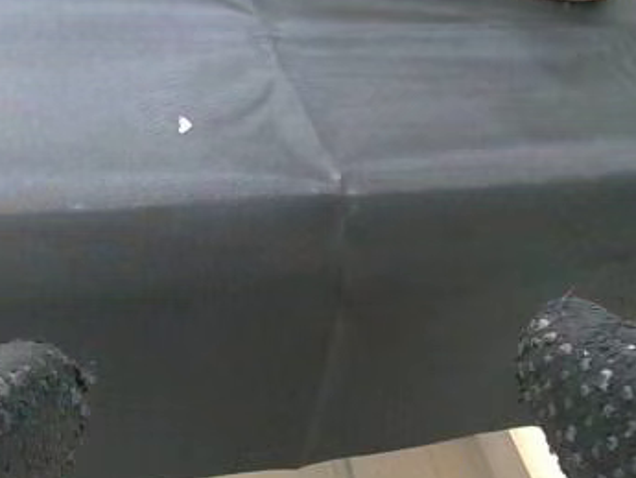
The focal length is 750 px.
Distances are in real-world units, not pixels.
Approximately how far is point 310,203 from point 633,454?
0.162m

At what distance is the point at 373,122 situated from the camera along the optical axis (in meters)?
0.257

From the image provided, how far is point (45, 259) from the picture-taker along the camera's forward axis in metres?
0.214

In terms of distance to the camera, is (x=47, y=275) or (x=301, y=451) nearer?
(x=47, y=275)

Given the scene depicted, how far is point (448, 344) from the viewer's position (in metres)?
0.283

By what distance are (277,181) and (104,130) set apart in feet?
0.183

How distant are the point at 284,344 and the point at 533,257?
9.2 cm

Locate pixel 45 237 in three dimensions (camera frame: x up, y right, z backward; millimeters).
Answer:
(1, -78, -211)

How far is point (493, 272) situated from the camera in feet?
0.881

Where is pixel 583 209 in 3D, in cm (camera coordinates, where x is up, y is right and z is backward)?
(1.0, 9.0, -26.7)

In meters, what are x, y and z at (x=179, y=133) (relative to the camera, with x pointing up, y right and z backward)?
(0.033, -0.043, -0.236)

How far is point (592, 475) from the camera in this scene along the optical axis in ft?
0.279

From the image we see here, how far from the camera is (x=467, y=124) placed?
0.266 m

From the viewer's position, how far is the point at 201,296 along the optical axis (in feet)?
0.789

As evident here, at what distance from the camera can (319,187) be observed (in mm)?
235

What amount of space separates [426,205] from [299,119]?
0.050 meters

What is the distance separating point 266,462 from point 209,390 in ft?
0.161

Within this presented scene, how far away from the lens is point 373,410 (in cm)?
29.3

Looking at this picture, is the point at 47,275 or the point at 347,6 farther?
the point at 347,6

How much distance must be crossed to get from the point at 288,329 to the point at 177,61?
99mm

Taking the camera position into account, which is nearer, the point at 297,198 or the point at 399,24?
the point at 297,198
